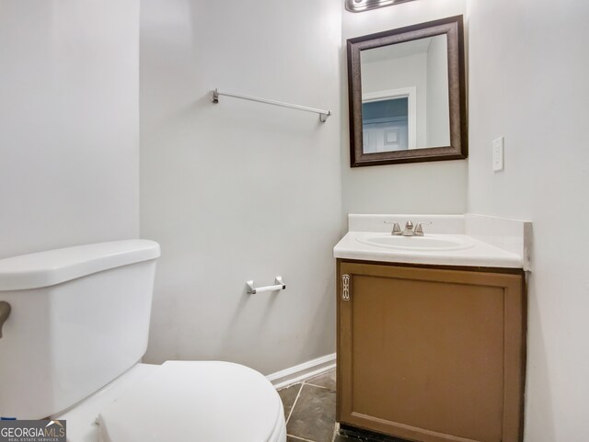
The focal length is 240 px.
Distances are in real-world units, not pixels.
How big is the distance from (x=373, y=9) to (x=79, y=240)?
5.95 feet

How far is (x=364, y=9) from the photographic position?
4.53 feet

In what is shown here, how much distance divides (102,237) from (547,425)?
1440 millimetres

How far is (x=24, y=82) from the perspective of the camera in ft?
2.29

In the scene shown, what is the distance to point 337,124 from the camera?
1420 mm

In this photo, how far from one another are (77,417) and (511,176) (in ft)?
4.65

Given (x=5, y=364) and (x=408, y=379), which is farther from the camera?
(x=408, y=379)

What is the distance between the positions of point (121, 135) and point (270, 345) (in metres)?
1.12

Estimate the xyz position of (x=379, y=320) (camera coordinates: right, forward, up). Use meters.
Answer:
(0.31, 0.87, -0.36)

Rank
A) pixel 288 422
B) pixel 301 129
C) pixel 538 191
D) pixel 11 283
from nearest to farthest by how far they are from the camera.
pixel 11 283 → pixel 538 191 → pixel 288 422 → pixel 301 129

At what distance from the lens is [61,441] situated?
521 millimetres

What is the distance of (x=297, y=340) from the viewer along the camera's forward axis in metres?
1.29

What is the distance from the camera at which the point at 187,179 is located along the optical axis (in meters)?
1.02

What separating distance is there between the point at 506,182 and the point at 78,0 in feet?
5.21

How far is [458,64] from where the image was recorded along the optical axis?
1229 millimetres

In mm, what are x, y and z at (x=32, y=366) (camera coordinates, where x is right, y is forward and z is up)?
(-581, 535, -323)

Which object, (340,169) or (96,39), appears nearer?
(96,39)

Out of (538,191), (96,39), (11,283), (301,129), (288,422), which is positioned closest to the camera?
(11,283)

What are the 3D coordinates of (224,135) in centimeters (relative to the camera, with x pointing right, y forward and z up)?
(-32, 109, 39)

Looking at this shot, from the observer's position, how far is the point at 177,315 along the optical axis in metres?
1.01

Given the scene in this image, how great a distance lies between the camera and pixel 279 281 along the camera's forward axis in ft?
4.00

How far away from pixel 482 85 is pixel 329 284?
1189 mm

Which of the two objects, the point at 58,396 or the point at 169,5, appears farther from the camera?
the point at 169,5
